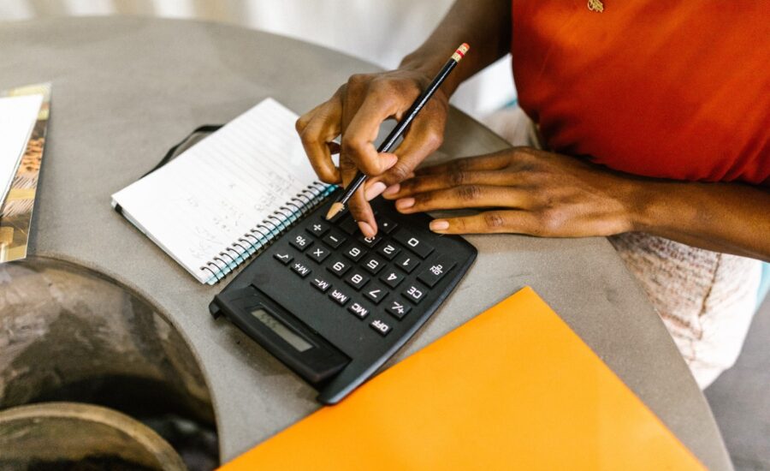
Tell me the distance between the spiral notebook near 227,193 and the calculator near 345,293. Round it. Say it as you would aloud. Answer: fourteen centimetres
Tell me: point 247,104 or the pencil near 401,127, which is nearer the camera? Answer: the pencil near 401,127
Taking depth into account, what's the distance between the pencil near 401,127 and point 283,260? Round it. Say it as you would aloud. Answer: fourteen centimetres
How far does the spiral notebook near 227,193 lie from the point of view of this shot? Round it. Say it as you would aloud. Answer: sixty centimetres
Estimate the camera's range to point 477,284. Round it. Say it as you would aloud. Answer: fifty-five centimetres
What is the depth value of the calculator near 345,293? Round it. Say it as you would aloud. Answer: fifty-three centimetres
What's the distance from my viewpoint to point 283,260? Round it. Say it as you would aloud. Answer: fifty-four centimetres
